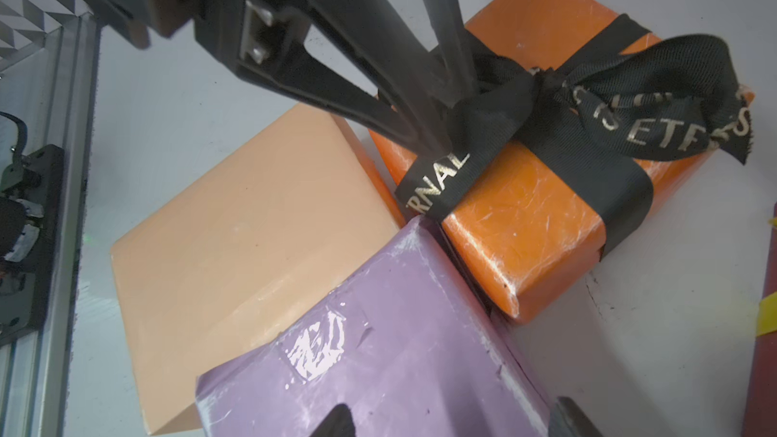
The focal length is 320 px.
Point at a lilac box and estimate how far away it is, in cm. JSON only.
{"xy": [400, 349], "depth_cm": 14.4}
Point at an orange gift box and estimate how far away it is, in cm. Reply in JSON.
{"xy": [528, 235], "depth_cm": 14.8}
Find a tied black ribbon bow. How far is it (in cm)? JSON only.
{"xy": [653, 105], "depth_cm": 14.0}
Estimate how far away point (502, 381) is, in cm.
13.1
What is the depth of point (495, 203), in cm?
15.6
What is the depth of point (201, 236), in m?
0.202
